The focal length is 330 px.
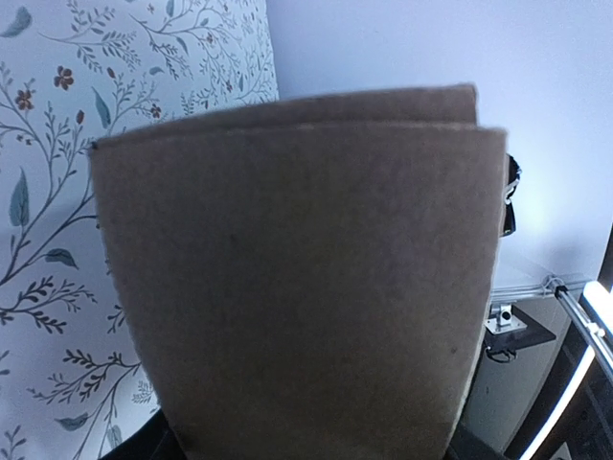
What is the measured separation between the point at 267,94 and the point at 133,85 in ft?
1.262

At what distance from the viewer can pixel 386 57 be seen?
2.091 feet

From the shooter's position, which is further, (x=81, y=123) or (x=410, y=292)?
(x=81, y=123)

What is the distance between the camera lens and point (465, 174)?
0.043m

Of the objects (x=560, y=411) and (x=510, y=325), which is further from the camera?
(x=560, y=411)

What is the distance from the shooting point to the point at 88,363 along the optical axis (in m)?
0.168

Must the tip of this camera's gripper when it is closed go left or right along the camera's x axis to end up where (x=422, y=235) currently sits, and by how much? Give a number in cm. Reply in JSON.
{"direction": "right", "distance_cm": 1.7}

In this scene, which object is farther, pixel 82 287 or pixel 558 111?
pixel 558 111

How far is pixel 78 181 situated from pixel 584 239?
108.0cm

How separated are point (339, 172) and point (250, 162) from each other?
0.041 ft

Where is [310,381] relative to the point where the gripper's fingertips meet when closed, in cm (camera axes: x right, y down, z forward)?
(0.1, -2.5, -3.9)

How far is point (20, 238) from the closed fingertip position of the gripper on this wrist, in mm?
164

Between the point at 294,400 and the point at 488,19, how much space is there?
0.817 meters

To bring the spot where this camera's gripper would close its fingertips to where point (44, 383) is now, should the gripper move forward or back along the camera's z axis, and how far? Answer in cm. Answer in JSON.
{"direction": "forward", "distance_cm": 3.9}

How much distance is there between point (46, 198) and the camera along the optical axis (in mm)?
150

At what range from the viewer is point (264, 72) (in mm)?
564

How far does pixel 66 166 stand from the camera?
6.49 inches

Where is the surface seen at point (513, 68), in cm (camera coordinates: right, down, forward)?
(48.2, -35.9, 58.3)

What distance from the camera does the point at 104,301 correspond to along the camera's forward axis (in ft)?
0.633

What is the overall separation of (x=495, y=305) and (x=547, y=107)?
565mm

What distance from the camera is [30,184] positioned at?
0.453 ft

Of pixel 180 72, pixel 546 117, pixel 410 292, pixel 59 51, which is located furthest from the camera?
pixel 546 117

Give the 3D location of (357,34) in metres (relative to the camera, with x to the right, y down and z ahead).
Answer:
(0.119, -0.418, 0.627)

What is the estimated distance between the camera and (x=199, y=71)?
332 mm

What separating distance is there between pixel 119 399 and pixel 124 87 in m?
0.236

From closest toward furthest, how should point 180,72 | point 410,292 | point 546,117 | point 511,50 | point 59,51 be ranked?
point 410,292
point 59,51
point 180,72
point 511,50
point 546,117

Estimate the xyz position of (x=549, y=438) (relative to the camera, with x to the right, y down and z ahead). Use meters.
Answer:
(2.391, 2.074, 2.073)
